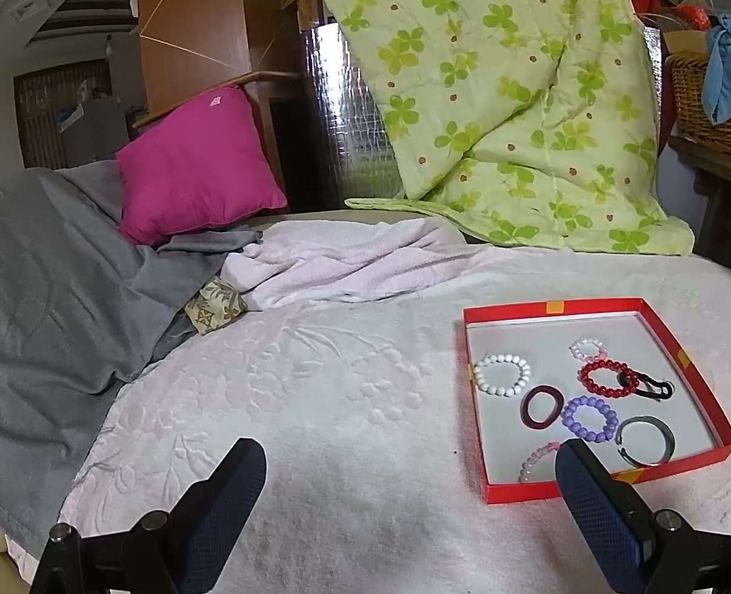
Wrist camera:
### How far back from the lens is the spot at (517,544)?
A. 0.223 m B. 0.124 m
A. 0.223 m

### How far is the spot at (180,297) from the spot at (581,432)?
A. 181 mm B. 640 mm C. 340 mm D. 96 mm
B. 640 mm

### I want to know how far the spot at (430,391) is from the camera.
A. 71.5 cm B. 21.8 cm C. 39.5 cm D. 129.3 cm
C. 39.5 cm

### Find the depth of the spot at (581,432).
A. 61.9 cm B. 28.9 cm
B. 28.9 cm

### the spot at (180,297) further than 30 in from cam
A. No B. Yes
A. No

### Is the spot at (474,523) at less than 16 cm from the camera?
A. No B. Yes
A. No

